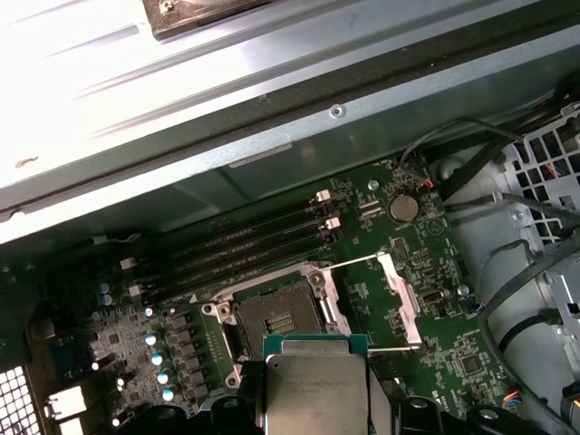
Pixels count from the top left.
camera range to pixel (x=454, y=332) (m) ... 0.260
camera range to the motherboard near (x=427, y=273) (m) ... 0.263
camera range to pixel (x=346, y=164) (m) ... 0.250
camera range to pixel (x=24, y=198) (m) ... 0.122
